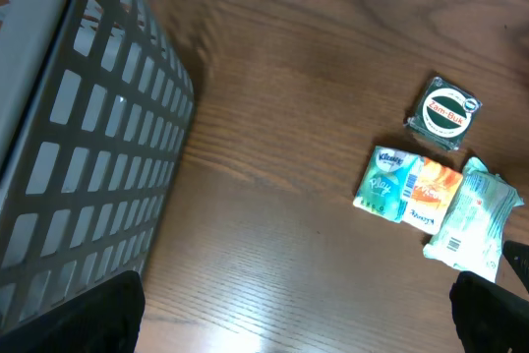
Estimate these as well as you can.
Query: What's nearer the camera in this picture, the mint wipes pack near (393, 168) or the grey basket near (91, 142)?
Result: grey basket
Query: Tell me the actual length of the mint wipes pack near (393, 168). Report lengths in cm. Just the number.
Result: 7.4
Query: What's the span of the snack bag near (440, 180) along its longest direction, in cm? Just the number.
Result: 7.3
